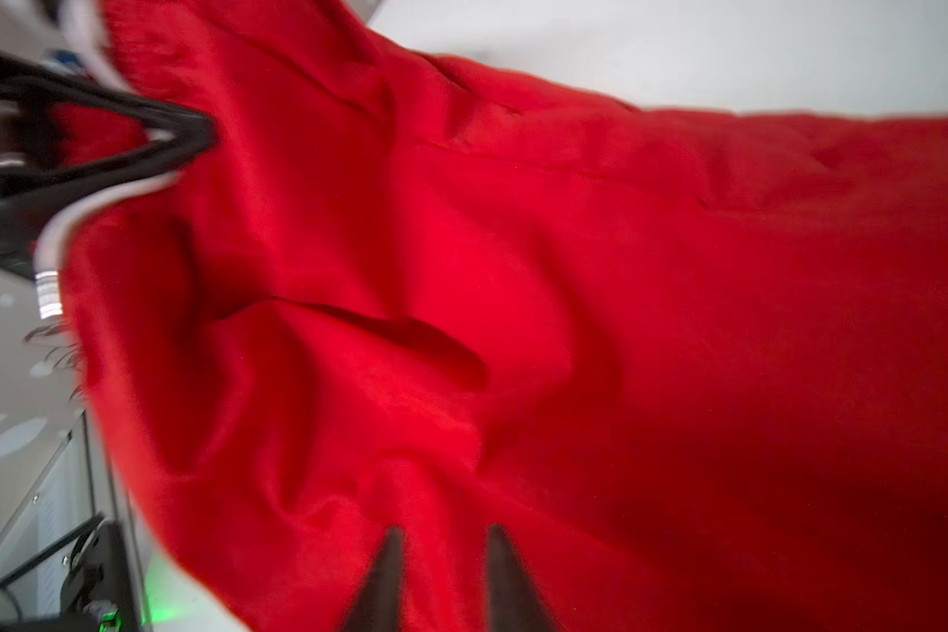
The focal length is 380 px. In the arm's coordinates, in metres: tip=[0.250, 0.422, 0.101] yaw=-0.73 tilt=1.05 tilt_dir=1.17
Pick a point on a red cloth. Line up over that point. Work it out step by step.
Red cloth: pixel (481, 297)
Going straight down, the gripper lands at: (525, 542)
Gap right in the picture ~ -0.007 m
Gap up in the picture ~ 0.101 m
Picture right, in the arm's axes = (cos(yaw), sin(yaw)) = (cos(-0.73), sin(-0.73)) = (0.745, -0.667)
Picture up, in the arm's axes = (-sin(yaw), cos(yaw)) = (0.667, 0.745)
Move = gap right * picture right + gap up * picture up = -0.007 * (0.745, -0.667) + 0.101 * (0.667, 0.745) = (0.062, 0.080) m
New position = tip + move = (0.250, 0.422) + (0.062, 0.080) = (0.312, 0.502) m
Length of the move = sqrt(0.062**2 + 0.080**2) = 0.101 m
Lined up before the move (within 0.02 m)? 0.101 >= 0.02, so no
